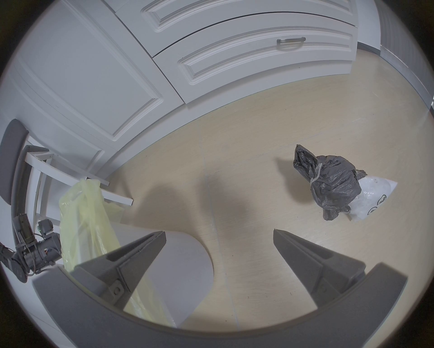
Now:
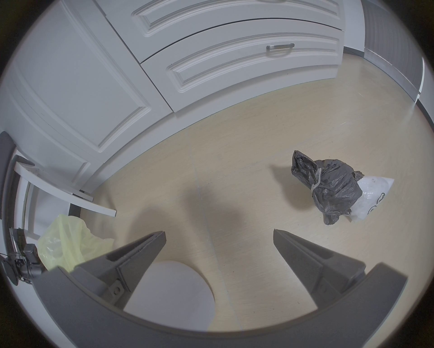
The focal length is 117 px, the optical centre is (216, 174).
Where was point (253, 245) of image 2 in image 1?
[253, 232]
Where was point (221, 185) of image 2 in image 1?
[227, 174]
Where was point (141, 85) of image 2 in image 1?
[154, 77]
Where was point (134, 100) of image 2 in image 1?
[147, 92]
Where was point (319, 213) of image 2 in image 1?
[319, 208]
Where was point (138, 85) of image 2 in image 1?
[151, 78]
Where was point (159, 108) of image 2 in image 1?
[170, 99]
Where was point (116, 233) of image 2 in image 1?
[128, 215]
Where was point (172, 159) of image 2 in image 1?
[183, 148]
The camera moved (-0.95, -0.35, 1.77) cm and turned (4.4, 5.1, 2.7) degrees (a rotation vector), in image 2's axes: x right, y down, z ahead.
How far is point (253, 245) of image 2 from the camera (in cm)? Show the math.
In image 1: (253, 232)
Lens distortion: too large to triangulate
Depth by eye ≈ 20.0 cm
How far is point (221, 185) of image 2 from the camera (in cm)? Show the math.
In image 1: (227, 174)
Lens distortion: small
Without the rotation = (227, 174) rotated by (-4.4, -5.1, -2.7) degrees = (217, 183)
Shift in x = 217 − 221 = -4 px, too small to triangulate
Depth by eye ≈ 27.7 cm
